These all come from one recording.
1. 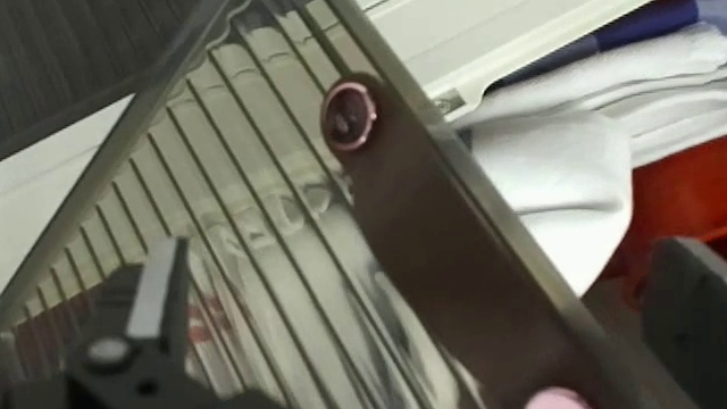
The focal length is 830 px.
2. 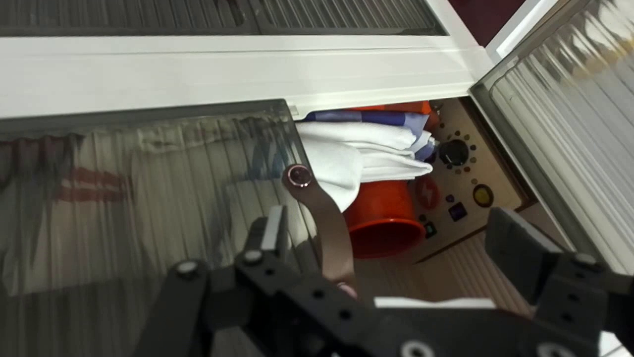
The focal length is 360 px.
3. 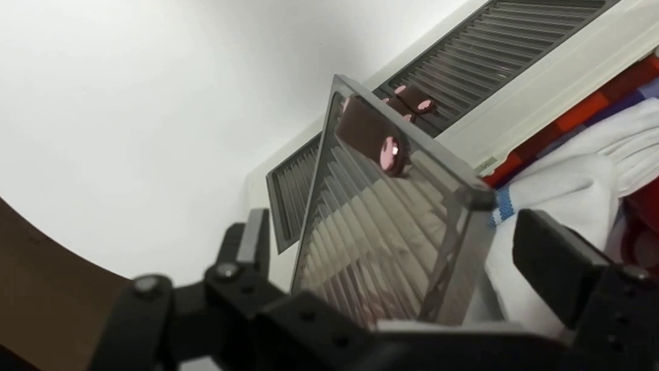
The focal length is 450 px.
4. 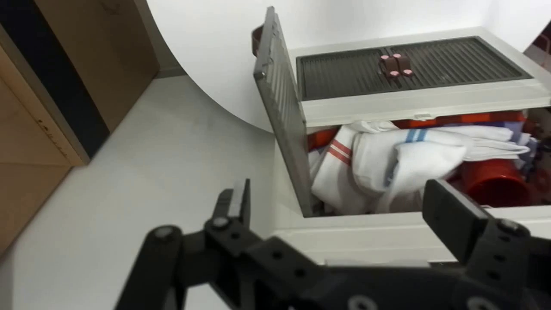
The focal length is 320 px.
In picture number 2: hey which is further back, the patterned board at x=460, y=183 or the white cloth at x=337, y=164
Farther: the patterned board
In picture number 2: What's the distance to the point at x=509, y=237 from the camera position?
14.3 cm from the camera.
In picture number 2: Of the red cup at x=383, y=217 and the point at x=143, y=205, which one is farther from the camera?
The red cup at x=383, y=217 is the farther one.
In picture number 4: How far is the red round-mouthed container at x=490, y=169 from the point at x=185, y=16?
I'd say 68.3 cm.
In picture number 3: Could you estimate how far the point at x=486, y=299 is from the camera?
Maybe 34.4 cm.
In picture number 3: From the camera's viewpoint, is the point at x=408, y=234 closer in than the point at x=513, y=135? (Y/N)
Y
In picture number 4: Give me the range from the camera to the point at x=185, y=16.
It's 72.7 cm away.
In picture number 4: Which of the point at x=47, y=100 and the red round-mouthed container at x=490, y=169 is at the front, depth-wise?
The red round-mouthed container at x=490, y=169 is nearer the lens.
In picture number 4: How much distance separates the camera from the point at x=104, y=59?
The point at x=104, y=59 sits about 114.9 cm away.
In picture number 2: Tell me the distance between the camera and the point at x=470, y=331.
Roughly 8.7 cm from the viewpoint.
